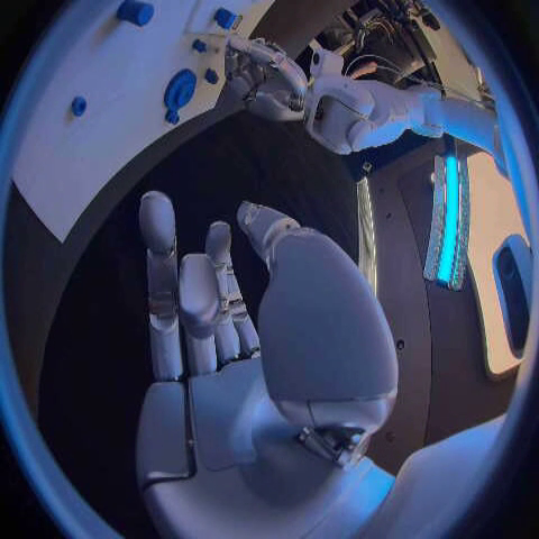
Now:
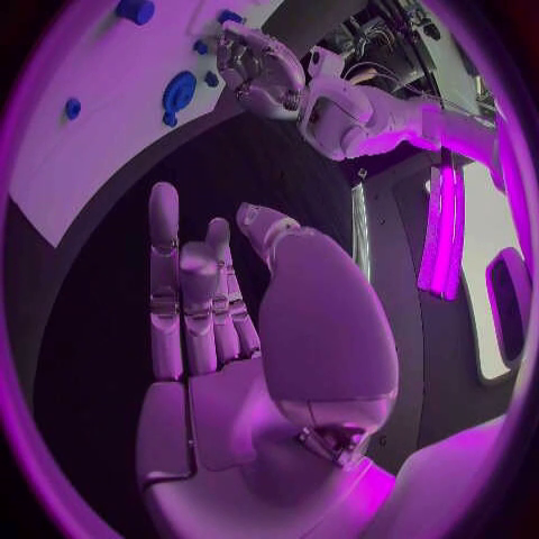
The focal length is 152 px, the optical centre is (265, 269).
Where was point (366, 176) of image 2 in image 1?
[371, 170]
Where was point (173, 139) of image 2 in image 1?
[175, 137]
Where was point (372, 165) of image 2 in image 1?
[376, 158]
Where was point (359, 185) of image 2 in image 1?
[364, 179]
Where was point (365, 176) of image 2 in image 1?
[370, 170]
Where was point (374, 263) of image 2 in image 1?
[381, 257]
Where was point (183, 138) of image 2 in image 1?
[185, 136]
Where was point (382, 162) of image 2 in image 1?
[386, 154]
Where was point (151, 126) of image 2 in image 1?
[153, 124]
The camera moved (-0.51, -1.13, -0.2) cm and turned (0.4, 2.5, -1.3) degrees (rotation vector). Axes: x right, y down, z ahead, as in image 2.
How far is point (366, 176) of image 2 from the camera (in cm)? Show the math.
Same point in image 1: (371, 170)
Lens distortion: too large to triangulate
Estimated depth ≈ 204.6 cm
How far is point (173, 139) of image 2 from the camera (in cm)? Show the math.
Same point in image 1: (175, 137)
Lens distortion: too large to triangulate
Estimated depth ≈ 26.4 cm
